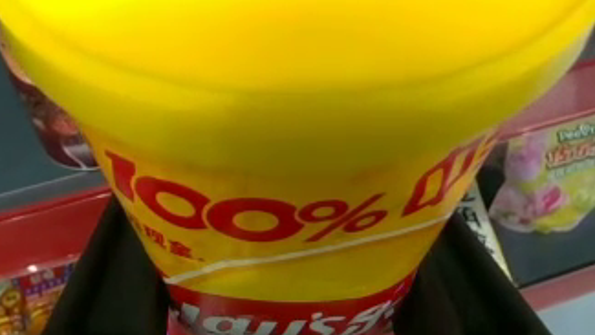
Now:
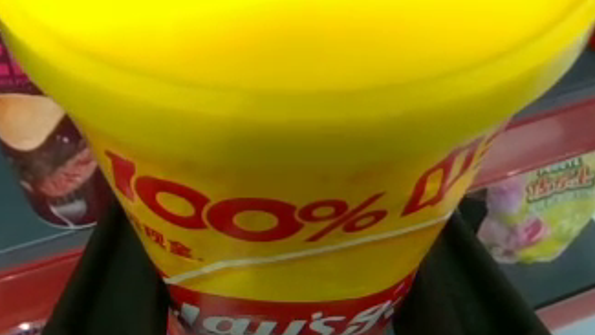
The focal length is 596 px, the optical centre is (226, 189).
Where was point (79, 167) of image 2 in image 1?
hidden
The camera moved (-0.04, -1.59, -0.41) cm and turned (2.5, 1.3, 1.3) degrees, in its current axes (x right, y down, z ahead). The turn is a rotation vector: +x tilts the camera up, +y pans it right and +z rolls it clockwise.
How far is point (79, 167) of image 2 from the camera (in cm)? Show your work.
Same point in image 1: hidden, so can't triangulate
Depth: about 29.4 cm
